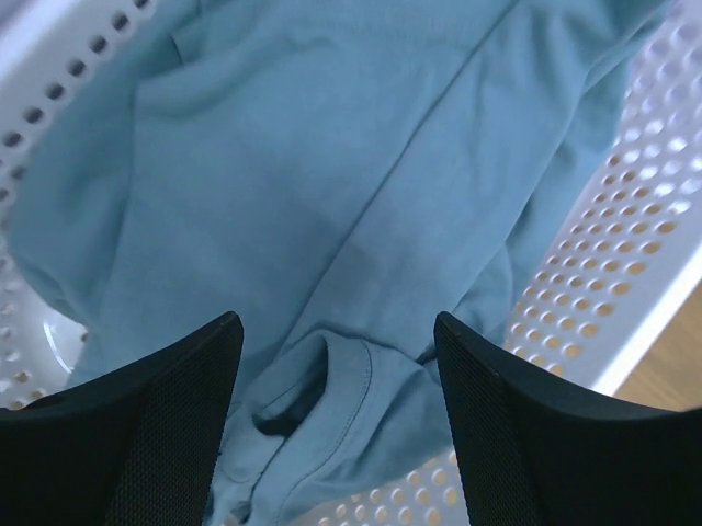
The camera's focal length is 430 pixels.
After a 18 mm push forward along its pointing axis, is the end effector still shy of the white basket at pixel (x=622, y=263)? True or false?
True.
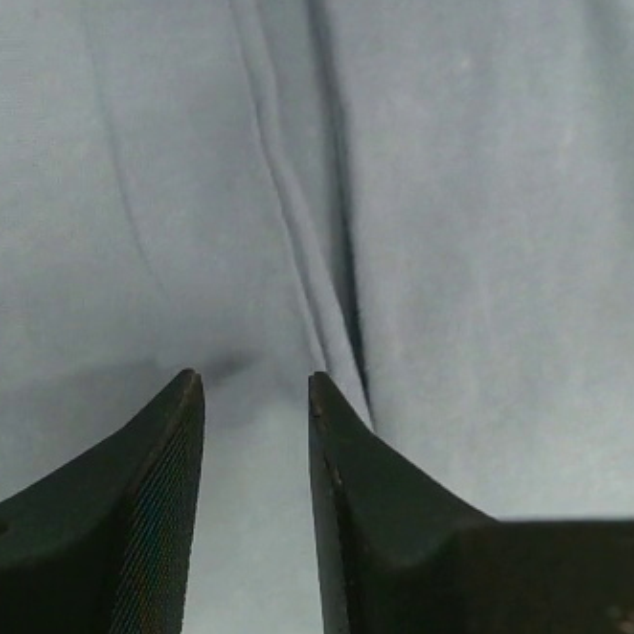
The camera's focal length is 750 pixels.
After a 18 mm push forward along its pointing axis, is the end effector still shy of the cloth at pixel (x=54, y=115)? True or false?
True.
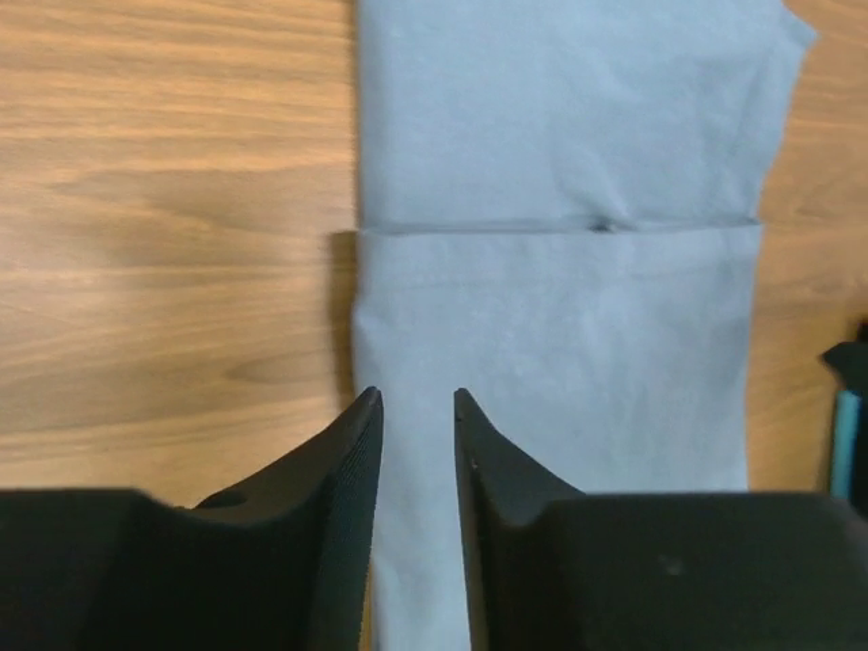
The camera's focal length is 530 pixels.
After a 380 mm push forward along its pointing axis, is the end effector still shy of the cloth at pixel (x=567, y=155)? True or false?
False.
